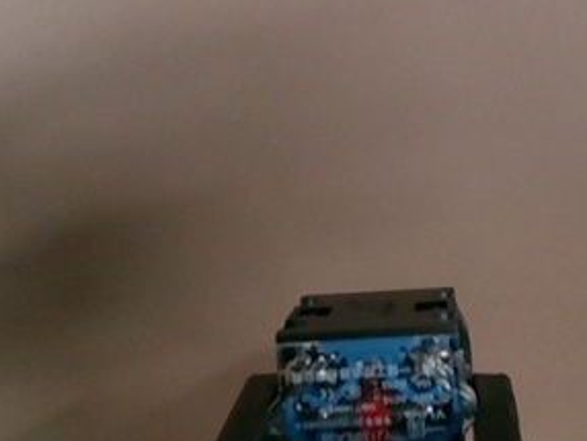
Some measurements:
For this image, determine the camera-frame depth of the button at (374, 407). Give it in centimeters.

Around 15.4 centimeters.

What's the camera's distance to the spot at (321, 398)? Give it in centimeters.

Somewhere near 15.7 centimeters.

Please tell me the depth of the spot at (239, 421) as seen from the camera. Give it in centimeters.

That's 14.8 centimeters.

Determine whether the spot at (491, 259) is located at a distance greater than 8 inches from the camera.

yep

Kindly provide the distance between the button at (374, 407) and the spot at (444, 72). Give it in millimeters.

It's about 275 millimeters.

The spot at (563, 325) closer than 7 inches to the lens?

nope

